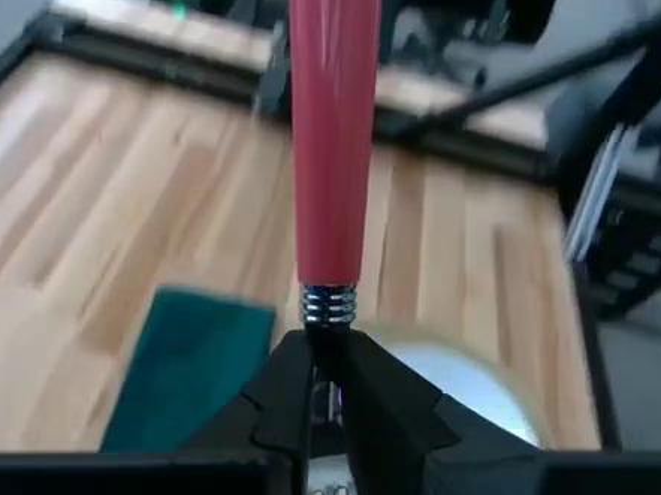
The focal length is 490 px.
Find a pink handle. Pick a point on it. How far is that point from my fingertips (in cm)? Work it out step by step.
Where the fingertips would meet: pixel (334, 356), depth ≈ 11.0 cm
Pink handle: pixel (334, 23), depth ≈ 7.9 cm
Forward = object depth − fingertip depth = 7.9 − 11.0 = -3.1 cm
Right of the fingertips ≈ -0.3 cm
Down from the fingertips ≈ -6.0 cm
Distance = √(forward² + right² + down²) = √((-3.1)² + (-0.3)² + (-6.0)²) = 6.8 cm
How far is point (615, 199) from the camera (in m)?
0.642
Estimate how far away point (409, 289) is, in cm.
52.0
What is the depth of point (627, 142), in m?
0.570
